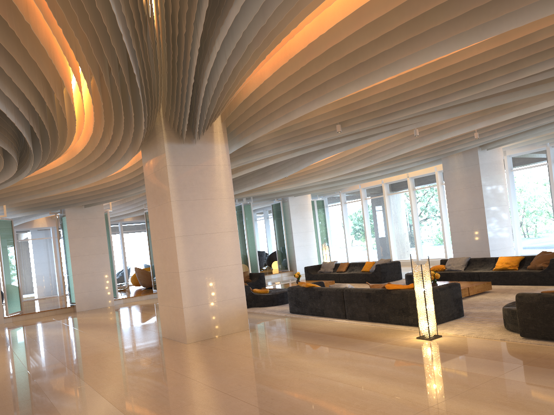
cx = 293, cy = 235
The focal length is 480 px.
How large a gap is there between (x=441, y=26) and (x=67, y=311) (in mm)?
15233

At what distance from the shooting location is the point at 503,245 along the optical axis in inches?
552

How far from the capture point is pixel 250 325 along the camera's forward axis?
9.55 m

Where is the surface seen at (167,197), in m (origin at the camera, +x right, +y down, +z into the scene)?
(-2.21, -0.66, 8.44)

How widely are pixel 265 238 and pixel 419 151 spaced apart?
51.7ft

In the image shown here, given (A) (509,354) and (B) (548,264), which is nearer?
(A) (509,354)

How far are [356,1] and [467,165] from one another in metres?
9.96

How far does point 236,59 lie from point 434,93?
369 centimetres

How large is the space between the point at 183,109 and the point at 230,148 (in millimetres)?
3015

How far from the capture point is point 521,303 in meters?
5.99

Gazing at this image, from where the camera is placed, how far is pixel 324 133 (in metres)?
9.49

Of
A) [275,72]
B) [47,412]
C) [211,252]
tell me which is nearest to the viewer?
[47,412]

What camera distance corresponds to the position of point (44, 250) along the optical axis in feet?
74.2

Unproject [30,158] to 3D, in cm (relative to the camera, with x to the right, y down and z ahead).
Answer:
(-489, -143, 890)

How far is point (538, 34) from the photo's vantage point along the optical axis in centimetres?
613

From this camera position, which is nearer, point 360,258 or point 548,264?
point 548,264

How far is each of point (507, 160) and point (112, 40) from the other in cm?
1402

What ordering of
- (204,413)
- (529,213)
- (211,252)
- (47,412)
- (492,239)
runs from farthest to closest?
1. (529,213)
2. (492,239)
3. (211,252)
4. (47,412)
5. (204,413)

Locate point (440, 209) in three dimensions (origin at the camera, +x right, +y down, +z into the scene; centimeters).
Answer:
(545, -94, 1784)

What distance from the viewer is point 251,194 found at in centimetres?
1883

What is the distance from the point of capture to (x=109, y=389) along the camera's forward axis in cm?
595

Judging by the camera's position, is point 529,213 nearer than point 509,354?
No

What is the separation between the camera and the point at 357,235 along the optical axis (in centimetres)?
2191
